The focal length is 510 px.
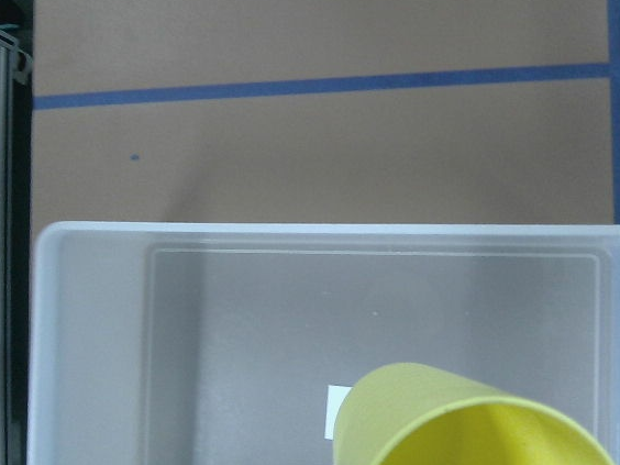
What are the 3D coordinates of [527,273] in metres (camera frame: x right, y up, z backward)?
(0.137, -0.026, -0.323)

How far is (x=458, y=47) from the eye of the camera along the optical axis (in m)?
0.33

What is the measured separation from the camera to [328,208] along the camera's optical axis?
1.117 feet

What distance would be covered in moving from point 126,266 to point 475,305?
234 mm

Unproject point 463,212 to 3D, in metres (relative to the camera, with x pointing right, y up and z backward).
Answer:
(0.099, 0.013, -0.330)

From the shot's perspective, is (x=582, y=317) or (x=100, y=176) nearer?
(x=582, y=317)

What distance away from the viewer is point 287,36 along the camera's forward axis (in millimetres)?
346

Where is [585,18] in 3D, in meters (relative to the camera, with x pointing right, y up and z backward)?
(0.174, 0.136, -0.322)

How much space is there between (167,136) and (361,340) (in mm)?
192

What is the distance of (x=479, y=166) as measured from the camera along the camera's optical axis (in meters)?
0.33

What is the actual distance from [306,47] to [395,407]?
0.821ft

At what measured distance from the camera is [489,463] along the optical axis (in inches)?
8.18

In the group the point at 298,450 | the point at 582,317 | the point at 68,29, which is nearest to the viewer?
the point at 582,317

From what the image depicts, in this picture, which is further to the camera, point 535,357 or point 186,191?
point 186,191

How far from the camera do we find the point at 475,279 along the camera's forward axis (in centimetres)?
32.7

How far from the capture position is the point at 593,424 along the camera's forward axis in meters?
0.32

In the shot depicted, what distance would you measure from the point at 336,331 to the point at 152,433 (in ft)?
0.48

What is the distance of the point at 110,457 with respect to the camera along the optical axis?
13.53 inches

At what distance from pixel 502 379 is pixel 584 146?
155 millimetres

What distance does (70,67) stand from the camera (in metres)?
0.36

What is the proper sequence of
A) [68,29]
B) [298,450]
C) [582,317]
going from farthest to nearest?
1. [68,29]
2. [298,450]
3. [582,317]

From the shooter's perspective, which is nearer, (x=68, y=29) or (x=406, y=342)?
(x=406, y=342)

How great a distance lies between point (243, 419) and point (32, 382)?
0.14 meters
